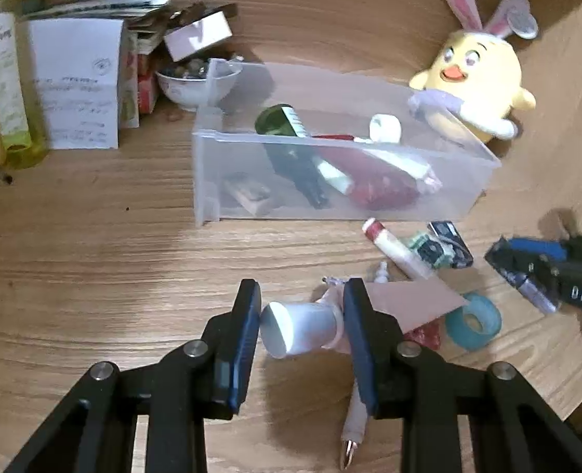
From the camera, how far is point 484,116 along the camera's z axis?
13.10 inches

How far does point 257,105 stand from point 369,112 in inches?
5.26

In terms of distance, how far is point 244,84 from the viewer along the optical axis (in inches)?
12.05

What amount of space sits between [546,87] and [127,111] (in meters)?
0.564

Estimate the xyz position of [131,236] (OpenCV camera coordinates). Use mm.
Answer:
(-117, 2, 214)

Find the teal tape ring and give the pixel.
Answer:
[474, 320]

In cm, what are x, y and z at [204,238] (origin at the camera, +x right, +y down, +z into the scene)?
(-6.2, 0.2, 22.7)

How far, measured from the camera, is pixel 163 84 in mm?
313

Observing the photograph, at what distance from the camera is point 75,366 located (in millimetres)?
141

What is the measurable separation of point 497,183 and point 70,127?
52.2 centimetres

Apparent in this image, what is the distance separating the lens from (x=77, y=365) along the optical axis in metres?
0.142

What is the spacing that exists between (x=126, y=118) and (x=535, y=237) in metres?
0.492

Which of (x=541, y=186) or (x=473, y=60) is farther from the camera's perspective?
(x=541, y=186)

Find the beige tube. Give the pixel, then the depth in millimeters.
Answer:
[304,330], 112 millimeters

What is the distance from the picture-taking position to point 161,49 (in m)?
0.301

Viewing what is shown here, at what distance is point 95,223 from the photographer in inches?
8.46

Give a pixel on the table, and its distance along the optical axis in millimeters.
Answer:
(44, 288), 167 millimeters

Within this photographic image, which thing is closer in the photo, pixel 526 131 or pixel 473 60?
pixel 473 60

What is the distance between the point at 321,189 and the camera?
0.232m

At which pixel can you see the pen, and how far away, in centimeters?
(353, 423), 14.1 centimeters

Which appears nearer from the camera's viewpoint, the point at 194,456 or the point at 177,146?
the point at 194,456
